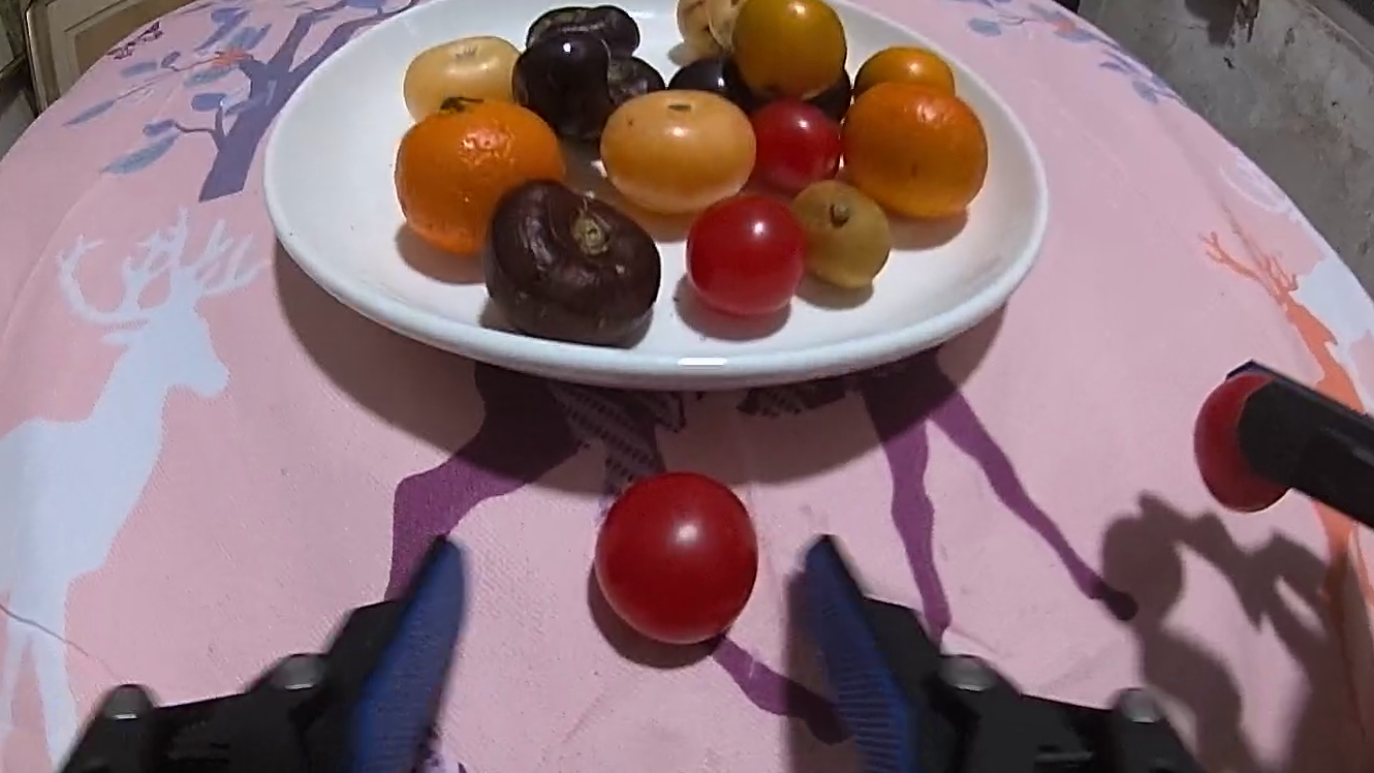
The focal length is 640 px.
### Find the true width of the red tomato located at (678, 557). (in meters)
0.029 meters

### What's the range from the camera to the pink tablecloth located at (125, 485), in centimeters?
13.0 centimeters

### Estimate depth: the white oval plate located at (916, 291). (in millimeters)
161 millimeters

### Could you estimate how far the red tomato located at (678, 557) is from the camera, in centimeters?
10.5 centimeters

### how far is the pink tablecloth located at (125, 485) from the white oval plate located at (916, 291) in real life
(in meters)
0.223 meters

